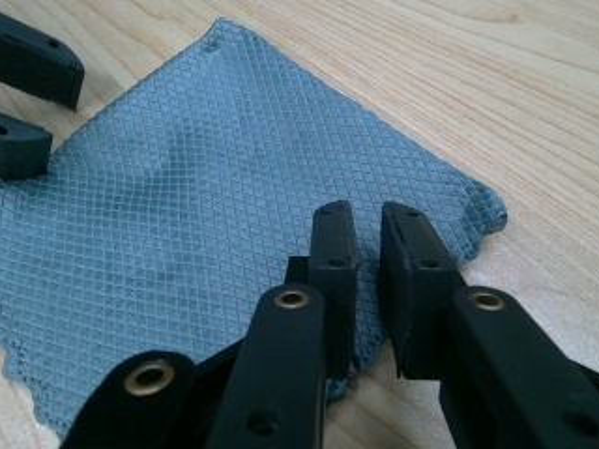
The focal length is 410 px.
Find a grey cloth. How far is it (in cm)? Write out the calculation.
Location: (116, 255)
Opposite edges: (9, 377), (392, 128)
Apparent size = √((392 − 9)² + (377 − 128)²) = 457 px
Actual size ≈ 12.3 cm
Distance = focal length × actual size / apparent size = 410 × 12.3 / 457 = 11.0 cm
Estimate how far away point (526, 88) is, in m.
0.146
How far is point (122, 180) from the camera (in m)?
0.116
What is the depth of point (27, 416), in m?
0.100
